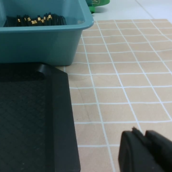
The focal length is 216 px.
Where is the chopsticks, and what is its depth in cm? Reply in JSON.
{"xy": [36, 20], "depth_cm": 57.1}
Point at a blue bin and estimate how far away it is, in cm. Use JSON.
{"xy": [26, 45], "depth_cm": 36.9}
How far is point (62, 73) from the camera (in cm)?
34.3
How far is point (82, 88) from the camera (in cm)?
36.4
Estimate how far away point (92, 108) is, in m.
0.326
